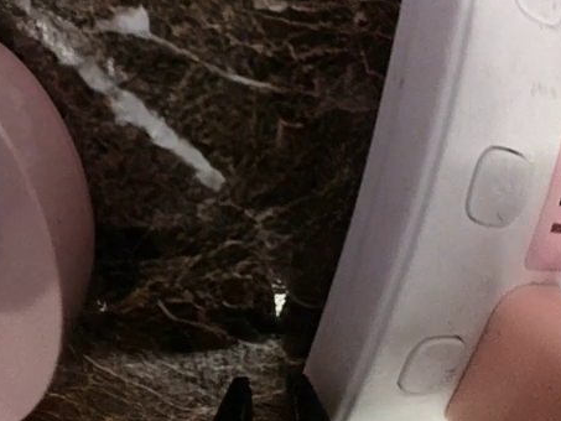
If the long white power strip located at x=492, y=78 were pushed sideways toward the image's nearest edge, would it go right or left?
Right.

Turn this picture through a full turn: is the long white power strip located at x=492, y=78 then on the left or right of it?
Right.

